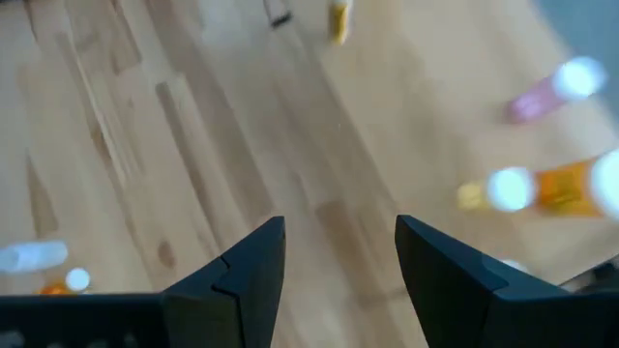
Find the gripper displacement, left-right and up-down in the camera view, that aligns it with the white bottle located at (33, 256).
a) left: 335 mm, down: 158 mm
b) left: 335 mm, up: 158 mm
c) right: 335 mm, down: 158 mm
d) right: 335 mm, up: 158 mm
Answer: a)
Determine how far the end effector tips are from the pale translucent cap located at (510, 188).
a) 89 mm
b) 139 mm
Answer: b)
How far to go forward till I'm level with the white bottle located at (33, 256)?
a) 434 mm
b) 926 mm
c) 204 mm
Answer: c)
